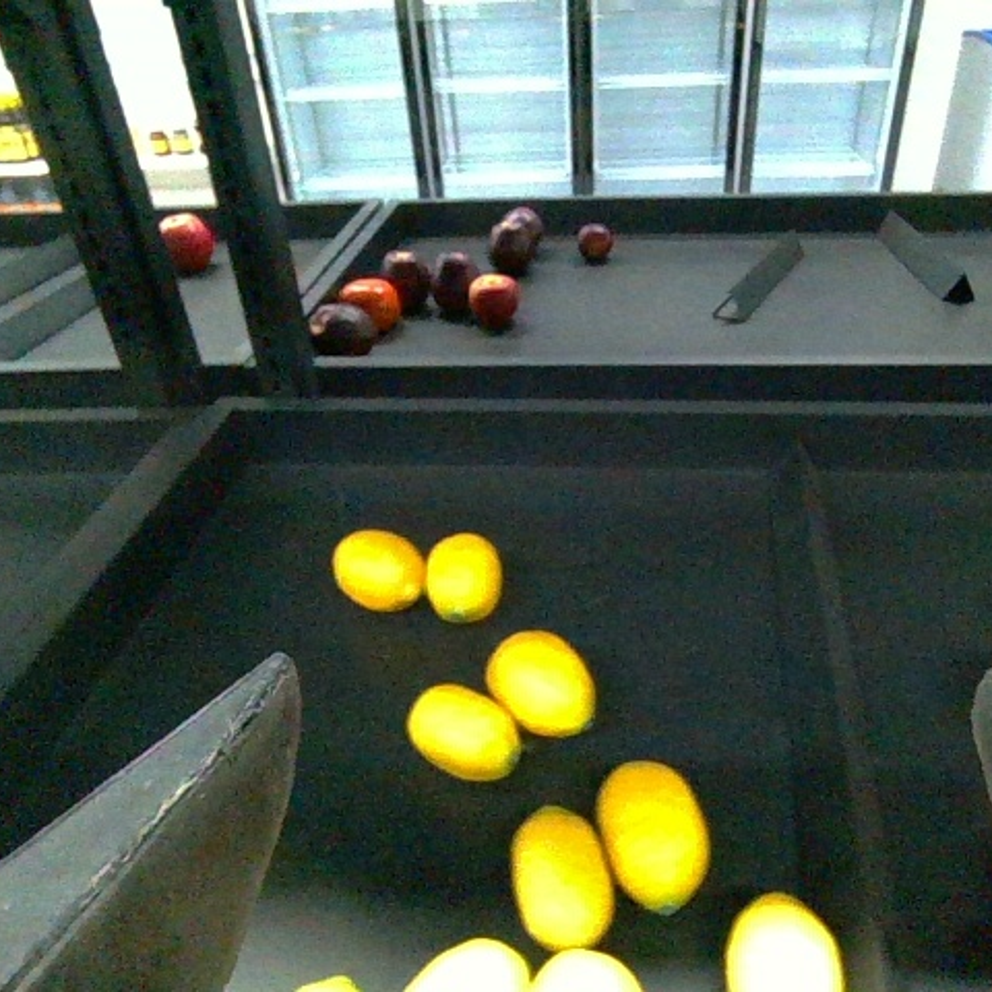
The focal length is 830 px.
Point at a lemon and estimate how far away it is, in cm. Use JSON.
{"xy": [459, 728], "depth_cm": 56.2}
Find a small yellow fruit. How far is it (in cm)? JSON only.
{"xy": [538, 676], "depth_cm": 59.3}
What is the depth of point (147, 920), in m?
0.069
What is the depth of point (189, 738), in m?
0.080
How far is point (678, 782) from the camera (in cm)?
51.9
